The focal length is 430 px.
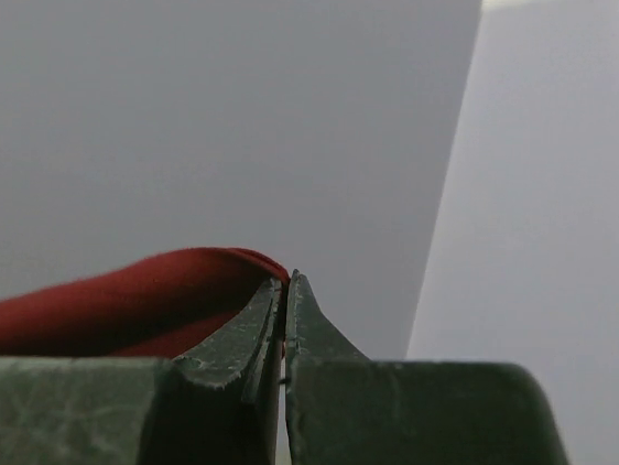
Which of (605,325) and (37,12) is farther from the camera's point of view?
(37,12)

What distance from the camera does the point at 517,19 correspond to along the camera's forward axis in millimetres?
589

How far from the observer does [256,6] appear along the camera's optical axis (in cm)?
60.0

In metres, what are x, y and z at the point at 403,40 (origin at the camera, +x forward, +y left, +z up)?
(0.641, -0.140, 0.286)

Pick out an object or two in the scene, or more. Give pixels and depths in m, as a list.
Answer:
- cloth [107,304]: 0.136 m

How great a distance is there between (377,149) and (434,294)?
27.1 centimetres

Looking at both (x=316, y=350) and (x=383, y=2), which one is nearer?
(x=316, y=350)

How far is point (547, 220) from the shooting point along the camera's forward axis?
51.6cm

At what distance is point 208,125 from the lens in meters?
0.663

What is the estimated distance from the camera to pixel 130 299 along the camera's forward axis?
0.443 ft

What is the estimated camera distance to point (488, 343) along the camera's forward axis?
0.584 meters

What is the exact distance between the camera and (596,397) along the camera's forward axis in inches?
17.53

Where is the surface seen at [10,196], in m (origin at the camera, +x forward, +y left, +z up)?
(0.677, 0.478, 0.057)

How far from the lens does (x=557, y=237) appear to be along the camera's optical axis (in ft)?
1.642

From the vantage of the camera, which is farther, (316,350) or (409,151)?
(409,151)

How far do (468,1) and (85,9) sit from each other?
1.778 ft

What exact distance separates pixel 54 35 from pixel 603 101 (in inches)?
27.21
